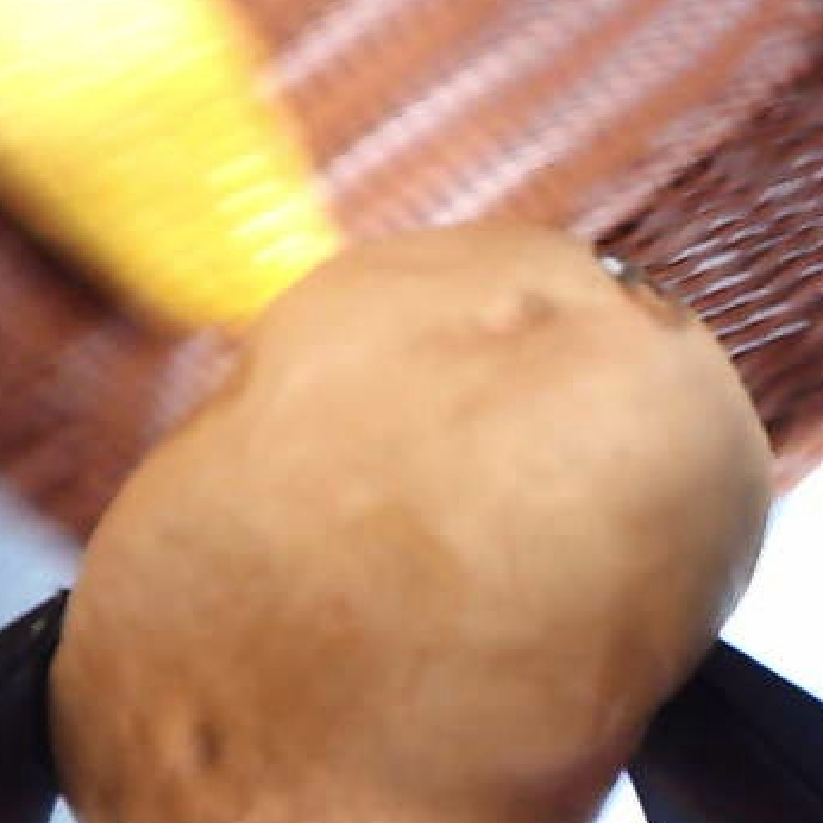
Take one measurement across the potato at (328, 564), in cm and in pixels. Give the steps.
True size ≈ 4.8 cm
Opposite edges: (157, 448), (623, 765)
Size in the image = √((623 − 157)² + (765 − 448)²) = 564 px
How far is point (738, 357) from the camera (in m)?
0.26
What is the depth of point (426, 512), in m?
0.08
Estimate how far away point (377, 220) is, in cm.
25.9
